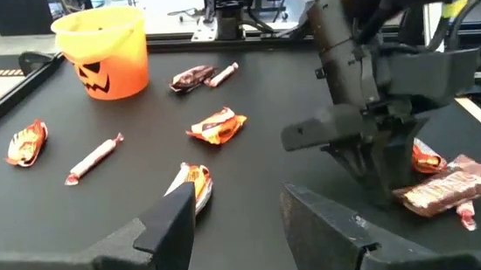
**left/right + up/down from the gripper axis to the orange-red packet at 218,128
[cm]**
0.2 centimetres to the left and 4.3 centimetres down.

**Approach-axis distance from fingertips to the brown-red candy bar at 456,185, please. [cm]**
13.0 centimetres.

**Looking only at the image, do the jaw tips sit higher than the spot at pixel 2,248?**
Yes.

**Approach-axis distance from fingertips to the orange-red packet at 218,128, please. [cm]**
25.0 centimetres.

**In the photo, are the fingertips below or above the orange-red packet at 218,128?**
Below.

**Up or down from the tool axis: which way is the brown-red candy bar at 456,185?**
Down.

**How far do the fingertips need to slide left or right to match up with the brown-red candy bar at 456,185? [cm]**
21.1 centimetres to the right.

